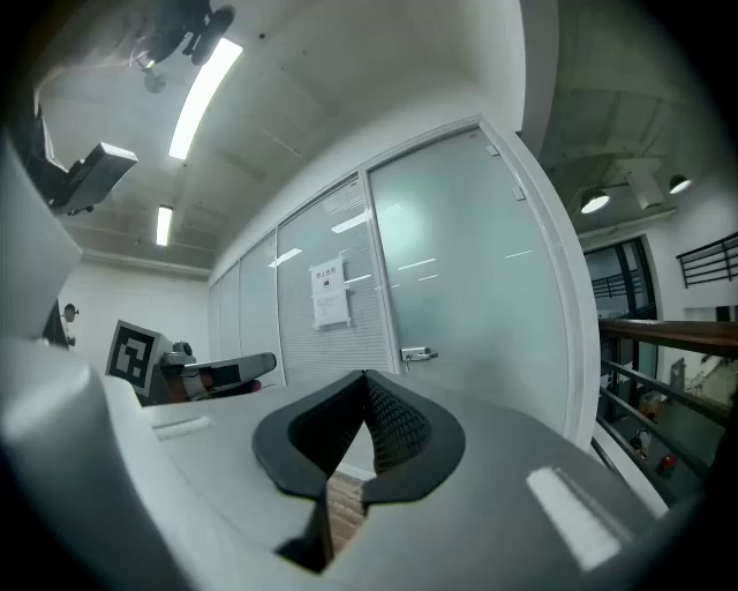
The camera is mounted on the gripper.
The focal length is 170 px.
How much extra depth does the spot at pixel (x=250, y=193) have over the spot at pixel (x=316, y=396) (mm)?
Answer:
2316
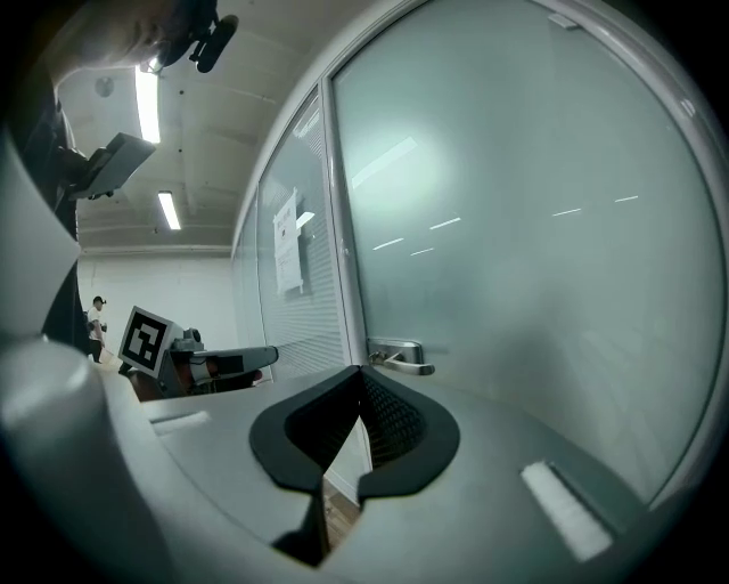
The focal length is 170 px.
How much extra depth does the spot at pixel (x=239, y=290) have over the spot at pixel (x=321, y=256) (mm)?
Answer:
1679
